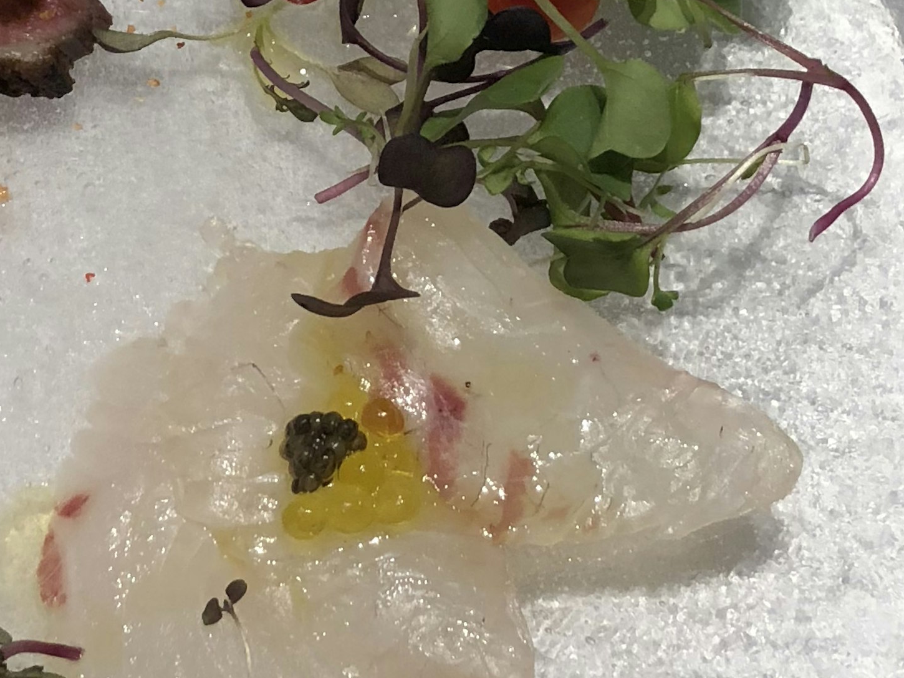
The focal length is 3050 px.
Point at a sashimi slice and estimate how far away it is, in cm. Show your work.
Location: (384, 525)
Endpoints: (40, 627), (697, 378)
Span in pixels = sqrt((697 - 40)^2 + (627 - 378)^2) = 703 px
Actual span ≈ 10.3 cm
Depth = focal length * actual span / span in pixels = 3050 * 10.3 / 703 = 44.7 cm
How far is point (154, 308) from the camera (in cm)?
48.0
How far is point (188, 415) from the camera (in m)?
0.455
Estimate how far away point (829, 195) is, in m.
0.483
